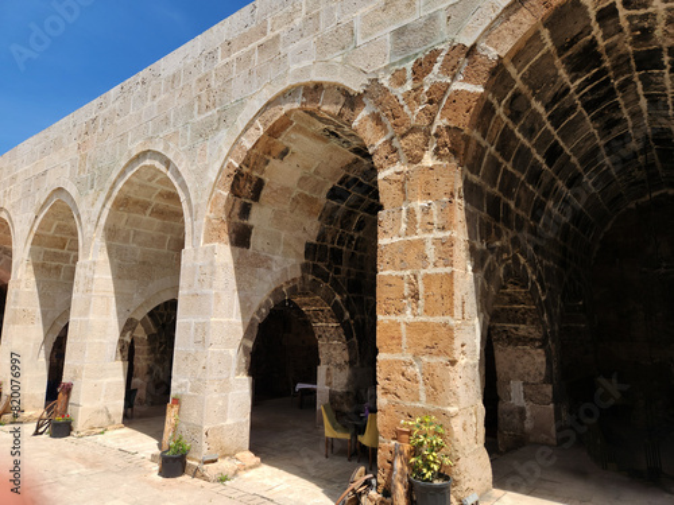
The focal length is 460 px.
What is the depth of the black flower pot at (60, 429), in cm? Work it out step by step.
Opposite edges: (49, 428), (72, 428)
True size ≈ 29.7 cm
Size in the image = 72 - 49 = 23 px
Depth = focal length * true size / size in the image = 460 * 29.7 / 23 = 594.0 cm
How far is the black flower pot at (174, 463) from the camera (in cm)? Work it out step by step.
Opposite edges: (159, 465), (186, 465)
True size ≈ 25.8 cm
Size in the image = 186 - 159 = 27 px
Depth = focal length * true size / size in the image = 460 * 25.8 / 27 = 439.6 cm
